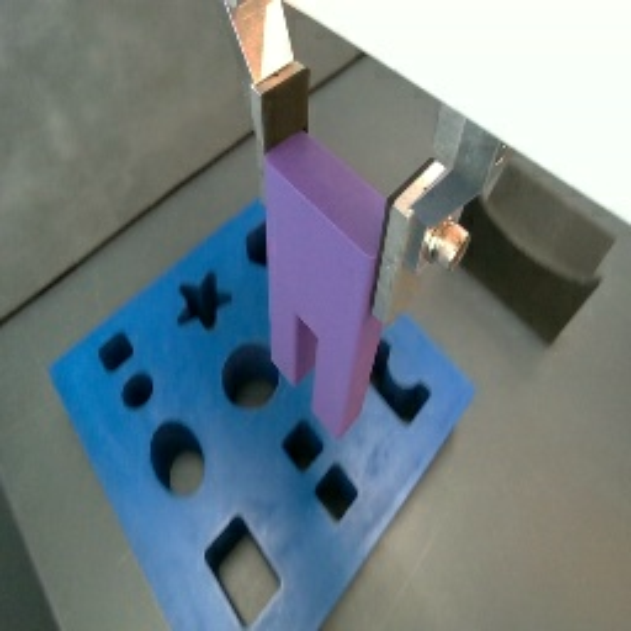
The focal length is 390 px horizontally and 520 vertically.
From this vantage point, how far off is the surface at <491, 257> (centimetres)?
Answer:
I'd estimate 36.9 cm.
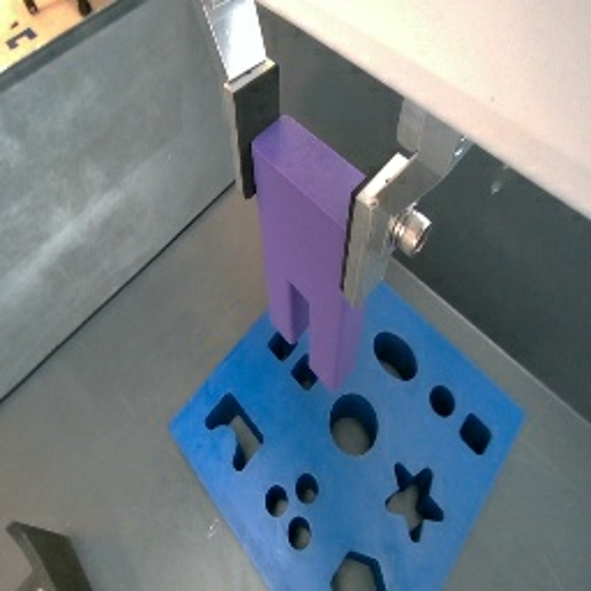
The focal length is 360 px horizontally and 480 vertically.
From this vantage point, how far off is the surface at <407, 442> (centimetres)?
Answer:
I'd estimate 31.0 cm.
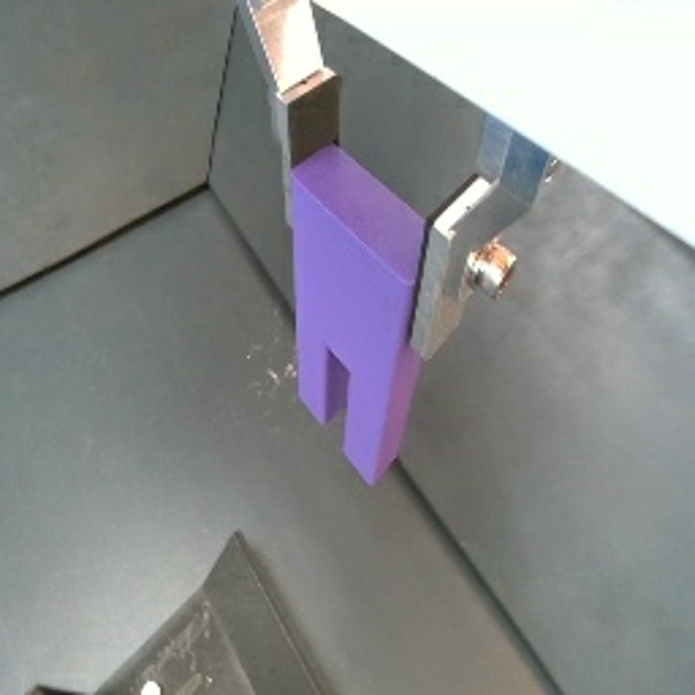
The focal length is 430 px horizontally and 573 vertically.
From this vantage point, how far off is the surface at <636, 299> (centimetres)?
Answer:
I'd estimate 25.8 cm.
